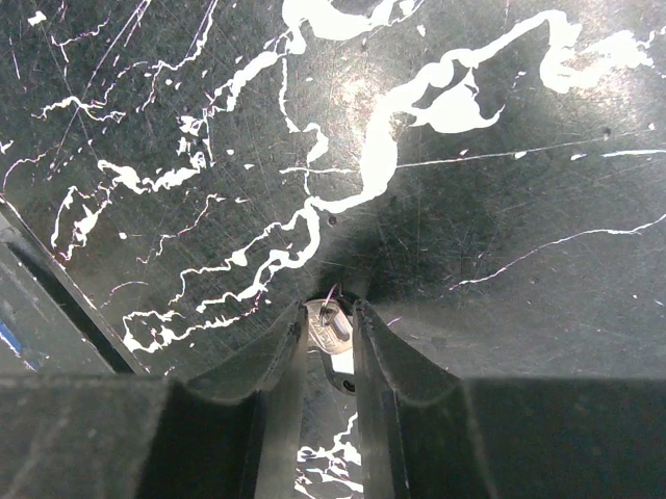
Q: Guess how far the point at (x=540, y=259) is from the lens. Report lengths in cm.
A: 12.6
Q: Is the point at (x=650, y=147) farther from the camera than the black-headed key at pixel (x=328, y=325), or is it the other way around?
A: black-headed key at pixel (x=328, y=325)
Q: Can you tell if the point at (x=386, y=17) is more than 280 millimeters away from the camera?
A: No
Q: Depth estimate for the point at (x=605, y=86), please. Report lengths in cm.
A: 10.2
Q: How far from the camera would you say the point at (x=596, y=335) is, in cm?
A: 13.1
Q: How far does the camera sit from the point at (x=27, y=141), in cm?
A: 17.8
